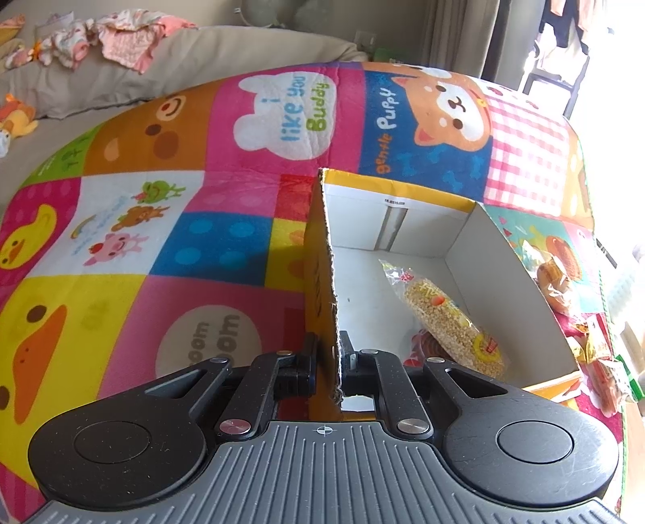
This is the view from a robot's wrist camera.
1. How much more distant than the point at [354, 369] is the point at [231, 276] (cm)? Leave out the unit.
13.8
2. Find the distance between the point at [534, 257] and the point at [354, 369]. In cm, please. Leave out the unit.
39.8
3. I need to know which is nearer the camera, the point at [477, 142] or the point at [440, 306].
point at [440, 306]
